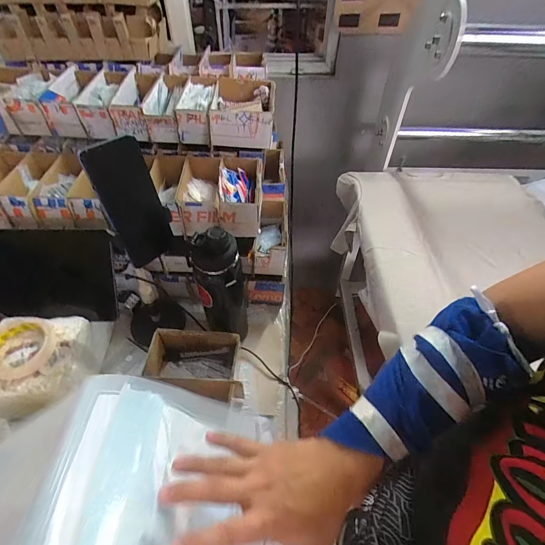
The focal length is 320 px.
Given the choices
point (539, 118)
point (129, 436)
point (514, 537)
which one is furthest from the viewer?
point (539, 118)

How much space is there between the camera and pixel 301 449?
0.313 metres

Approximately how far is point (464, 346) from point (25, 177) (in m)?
0.789

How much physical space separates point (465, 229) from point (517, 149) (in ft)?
1.933

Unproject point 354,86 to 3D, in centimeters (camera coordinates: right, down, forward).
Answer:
(26.6, -60.6, 104.4)

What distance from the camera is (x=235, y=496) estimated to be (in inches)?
11.23

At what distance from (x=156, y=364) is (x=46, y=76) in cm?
68.8

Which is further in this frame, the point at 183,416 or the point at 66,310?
the point at 66,310

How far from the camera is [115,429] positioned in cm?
36.2

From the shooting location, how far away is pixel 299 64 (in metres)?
0.924

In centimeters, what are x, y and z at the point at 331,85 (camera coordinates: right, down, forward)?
(18.6, -59.5, 101.7)

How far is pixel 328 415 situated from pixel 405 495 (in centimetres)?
91.0

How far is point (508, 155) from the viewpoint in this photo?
1.075 metres

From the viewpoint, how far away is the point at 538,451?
0.777ft

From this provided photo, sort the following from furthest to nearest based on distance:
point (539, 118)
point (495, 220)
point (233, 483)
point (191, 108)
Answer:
point (539, 118) > point (495, 220) > point (191, 108) > point (233, 483)

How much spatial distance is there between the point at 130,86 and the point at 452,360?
2.734 ft

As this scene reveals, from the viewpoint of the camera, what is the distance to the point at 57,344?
514 millimetres

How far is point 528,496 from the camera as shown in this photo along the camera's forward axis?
208 millimetres

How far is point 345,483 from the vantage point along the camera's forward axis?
287mm

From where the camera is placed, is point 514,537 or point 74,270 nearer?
point 514,537

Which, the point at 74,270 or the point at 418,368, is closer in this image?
the point at 418,368

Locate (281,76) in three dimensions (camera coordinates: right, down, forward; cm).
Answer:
(2.6, -57.3, 93.4)

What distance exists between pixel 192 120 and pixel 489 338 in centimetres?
62.3
